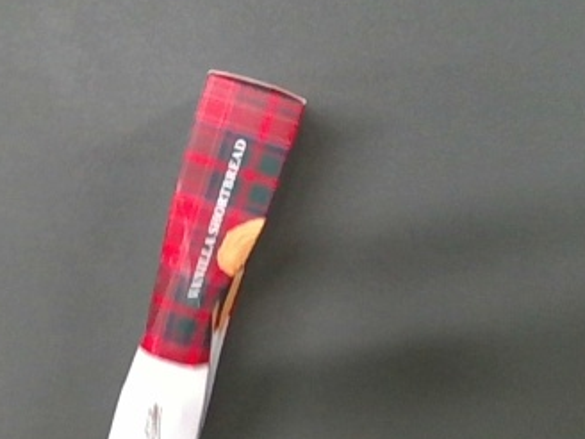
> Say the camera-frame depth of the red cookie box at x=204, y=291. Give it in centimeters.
28.6cm, roughly.
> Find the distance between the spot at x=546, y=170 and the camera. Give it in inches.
It's 15.2in away.
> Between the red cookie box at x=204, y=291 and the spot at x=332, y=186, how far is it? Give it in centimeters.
The distance is about 12.1cm.
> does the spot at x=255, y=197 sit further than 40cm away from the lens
no
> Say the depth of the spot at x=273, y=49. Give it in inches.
Its depth is about 14.6in.
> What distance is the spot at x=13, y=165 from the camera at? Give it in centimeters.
About 37.1cm.
